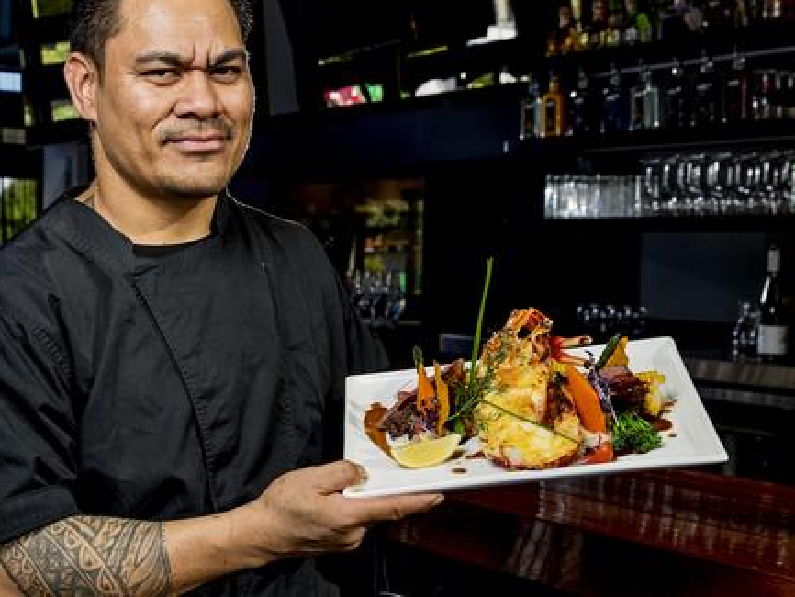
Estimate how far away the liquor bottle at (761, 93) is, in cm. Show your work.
Edges: (757, 73), (763, 119)
Physical span ≈ 16.8 cm
Span in pixels = √((763 − 757)² + (119 − 73)²) = 46 px
Focal length ≈ 1210 px
Depth = focal length × physical span ÷ span in pixels = 1210 × 16.8 ÷ 46 = 441.9 cm
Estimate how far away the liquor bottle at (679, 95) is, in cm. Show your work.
Edges: (676, 63), (678, 127)
Physical span ≈ 25.2 cm
Span in pixels = √((678 − 676)² + (127 − 63)²) = 64 px
Depth = focal length × physical span ÷ span in pixels = 1210 × 25.2 ÷ 64 = 476.4 cm
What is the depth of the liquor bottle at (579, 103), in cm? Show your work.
Edges: (580, 70), (582, 135)
Physical span ≈ 27.1 cm
Span in pixels = √((582 − 580)² + (135 − 70)²) = 65 px
Depth = focal length × physical span ÷ span in pixels = 1210 × 27.1 ÷ 65 = 504.5 cm
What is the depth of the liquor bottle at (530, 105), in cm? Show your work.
Edges: (532, 79), (529, 138)
Physical span ≈ 26.2 cm
Span in pixels = √((532 − 529)² + (138 − 79)²) = 59 px
Depth = focal length × physical span ÷ span in pixels = 1210 × 26.2 ÷ 59 = 537.3 cm
